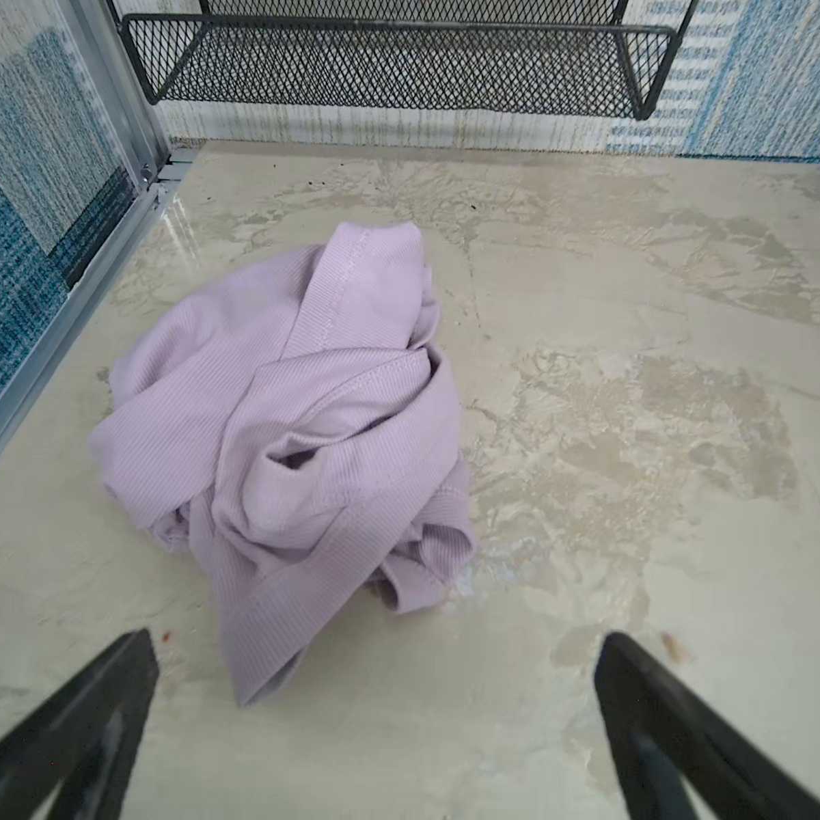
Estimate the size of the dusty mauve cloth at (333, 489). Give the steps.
Real size ≈ 15.9 cm
Edge pixels: (219, 280), (400, 612)
Size in the image = √((400 − 219)² + (612 − 280)²) = 378 px
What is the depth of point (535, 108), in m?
0.28
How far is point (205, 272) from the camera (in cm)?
33.9
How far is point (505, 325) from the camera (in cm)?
29.6
